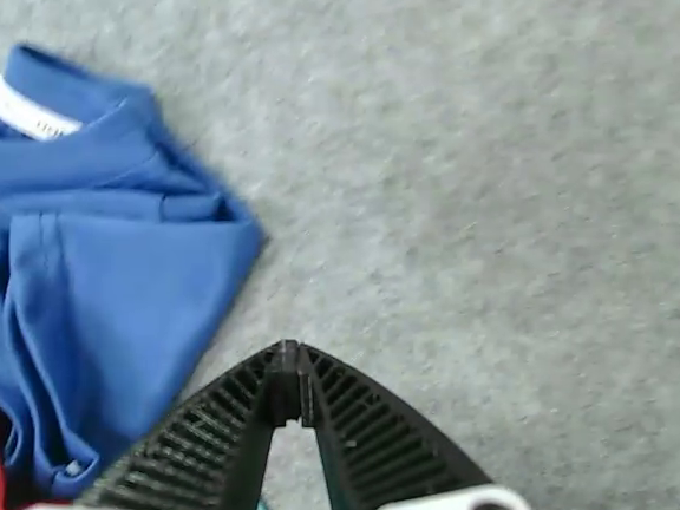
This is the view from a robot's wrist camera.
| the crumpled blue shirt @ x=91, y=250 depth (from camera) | 197 mm |
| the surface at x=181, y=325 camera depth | 201 mm |
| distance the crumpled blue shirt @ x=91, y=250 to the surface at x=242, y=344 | 66 mm |
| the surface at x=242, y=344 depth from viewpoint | 211 mm |
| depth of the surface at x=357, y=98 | 211 mm |
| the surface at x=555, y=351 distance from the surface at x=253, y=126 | 146 mm |
